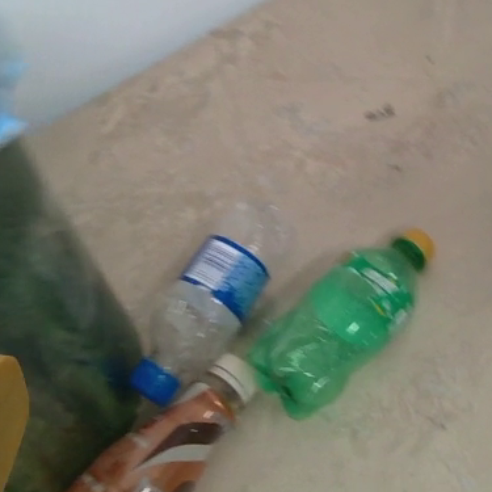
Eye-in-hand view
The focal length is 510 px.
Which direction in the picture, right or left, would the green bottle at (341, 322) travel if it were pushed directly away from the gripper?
right

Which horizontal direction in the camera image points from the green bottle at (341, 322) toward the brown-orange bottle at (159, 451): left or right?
left

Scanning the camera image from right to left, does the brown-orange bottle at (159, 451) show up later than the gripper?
yes

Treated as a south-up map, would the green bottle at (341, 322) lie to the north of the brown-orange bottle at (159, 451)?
no

